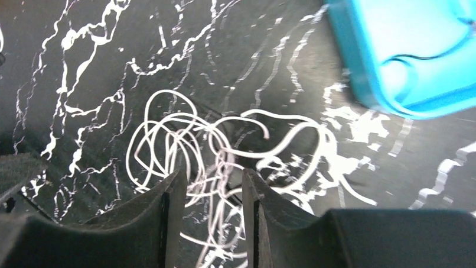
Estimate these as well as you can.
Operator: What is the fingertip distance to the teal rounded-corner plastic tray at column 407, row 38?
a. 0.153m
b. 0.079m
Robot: a
